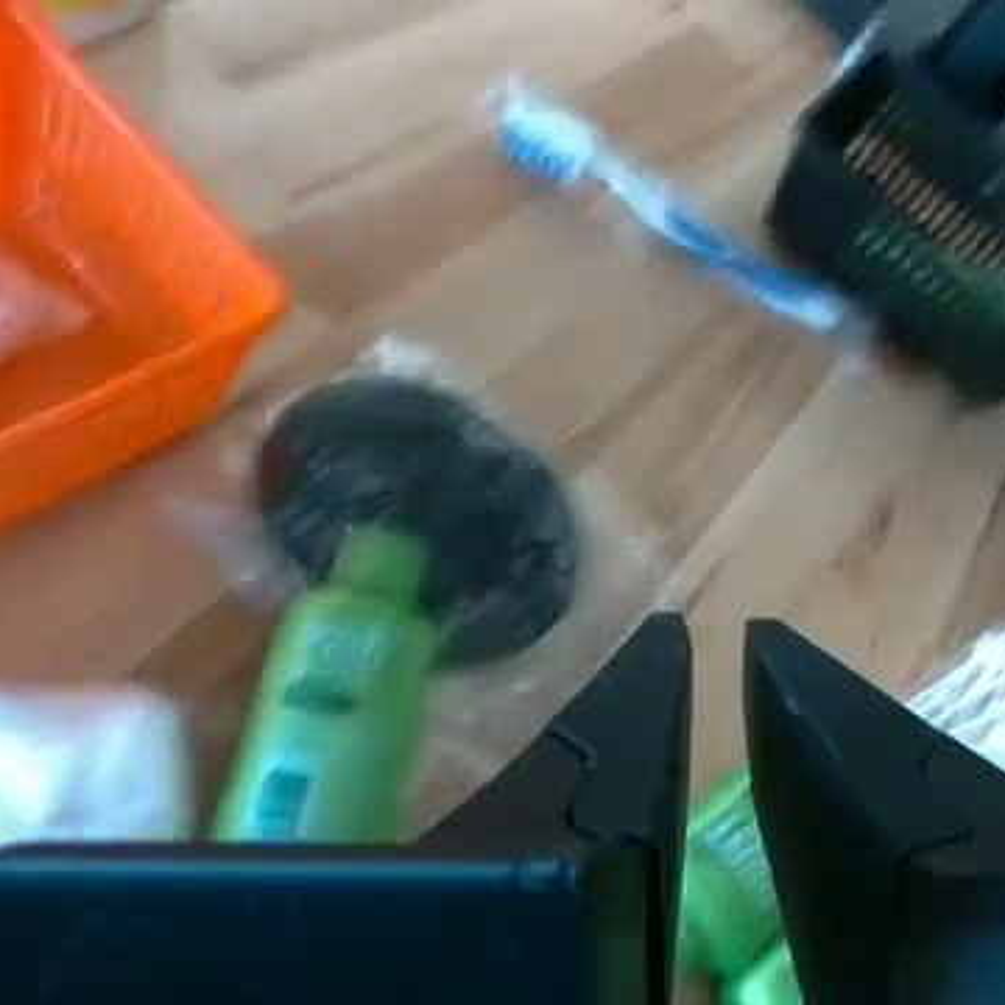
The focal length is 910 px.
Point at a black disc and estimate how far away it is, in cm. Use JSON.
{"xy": [386, 456], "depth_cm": 25.7}
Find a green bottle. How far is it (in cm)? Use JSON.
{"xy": [330, 743], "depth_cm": 20.4}
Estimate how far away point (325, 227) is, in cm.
30.0
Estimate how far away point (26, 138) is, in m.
0.24
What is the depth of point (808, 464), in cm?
34.7
